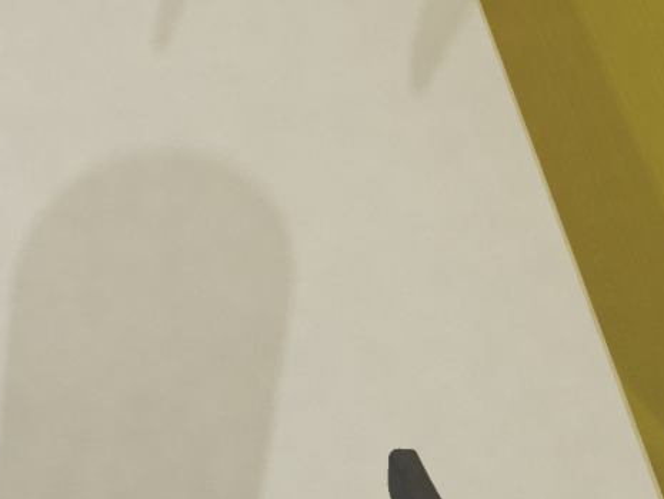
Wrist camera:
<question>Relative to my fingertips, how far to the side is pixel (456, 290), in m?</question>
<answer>right: 0.082 metres</answer>
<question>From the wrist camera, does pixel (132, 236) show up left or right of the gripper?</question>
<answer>left</answer>
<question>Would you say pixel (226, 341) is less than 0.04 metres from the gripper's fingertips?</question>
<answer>no</answer>
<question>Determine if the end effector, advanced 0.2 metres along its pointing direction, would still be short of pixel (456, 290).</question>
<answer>no</answer>
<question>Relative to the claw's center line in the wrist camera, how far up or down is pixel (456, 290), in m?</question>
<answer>up: 0.002 metres</answer>
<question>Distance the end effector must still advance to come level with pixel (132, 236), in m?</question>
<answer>0.129 metres</answer>
